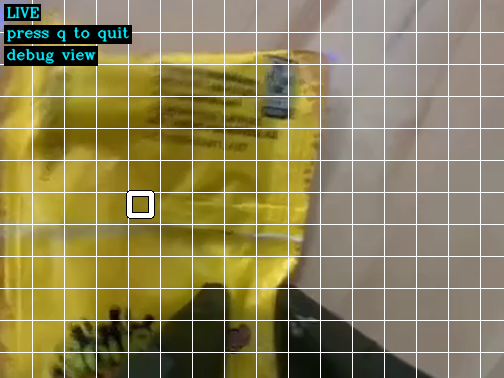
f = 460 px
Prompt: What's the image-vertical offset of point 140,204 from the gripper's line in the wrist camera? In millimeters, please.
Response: 28 millimeters up

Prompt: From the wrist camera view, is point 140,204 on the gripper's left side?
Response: Yes

